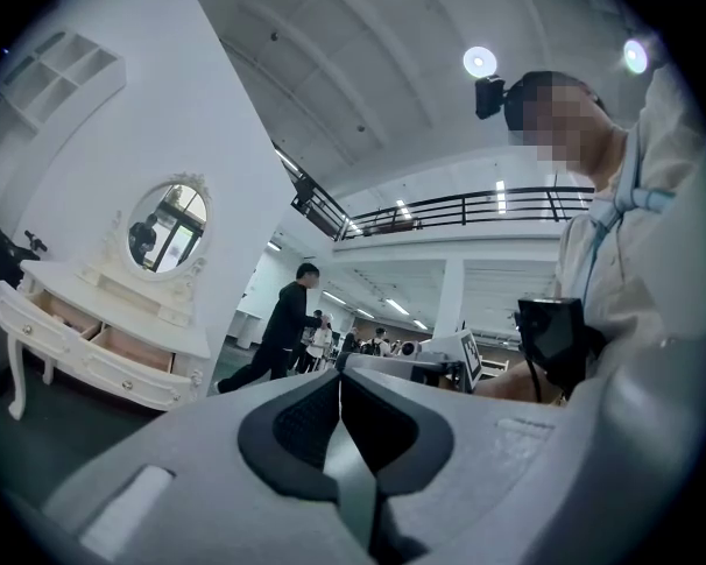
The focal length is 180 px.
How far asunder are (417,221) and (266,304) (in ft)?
11.408

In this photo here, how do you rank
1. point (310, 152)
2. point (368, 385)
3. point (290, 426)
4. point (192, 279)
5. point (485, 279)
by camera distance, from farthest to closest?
point (310, 152) > point (485, 279) > point (192, 279) > point (368, 385) > point (290, 426)

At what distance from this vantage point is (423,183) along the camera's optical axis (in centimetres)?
412.5

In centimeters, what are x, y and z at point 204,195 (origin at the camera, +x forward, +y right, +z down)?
(80.6, -90.4, -54.2)

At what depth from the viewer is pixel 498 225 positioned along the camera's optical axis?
185.9cm

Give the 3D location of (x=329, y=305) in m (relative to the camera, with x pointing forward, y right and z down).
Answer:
(4.882, -0.670, 0.658)

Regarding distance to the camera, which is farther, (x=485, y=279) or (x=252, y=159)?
(x=485, y=279)

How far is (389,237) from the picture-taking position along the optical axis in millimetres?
2861

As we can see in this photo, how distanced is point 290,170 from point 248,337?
139.37 inches

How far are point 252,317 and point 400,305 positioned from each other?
139.06 inches

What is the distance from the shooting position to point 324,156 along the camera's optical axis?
4.324m

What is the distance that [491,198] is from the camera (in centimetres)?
234.5

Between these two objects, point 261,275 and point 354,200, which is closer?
point 261,275

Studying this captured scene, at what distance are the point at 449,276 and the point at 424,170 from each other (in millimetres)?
2957

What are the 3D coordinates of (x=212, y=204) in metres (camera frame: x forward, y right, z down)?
(0.860, -0.872, -0.493)

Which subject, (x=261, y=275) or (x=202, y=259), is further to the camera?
(x=261, y=275)

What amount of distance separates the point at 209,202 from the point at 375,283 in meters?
3.648

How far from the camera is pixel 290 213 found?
9.140 ft

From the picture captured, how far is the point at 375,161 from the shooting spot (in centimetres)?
398.8

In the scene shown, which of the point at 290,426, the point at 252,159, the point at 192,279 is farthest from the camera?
the point at 252,159

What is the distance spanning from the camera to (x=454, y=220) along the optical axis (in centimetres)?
257.7

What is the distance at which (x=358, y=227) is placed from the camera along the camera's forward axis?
381.5 cm

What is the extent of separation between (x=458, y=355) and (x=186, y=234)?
1.349m
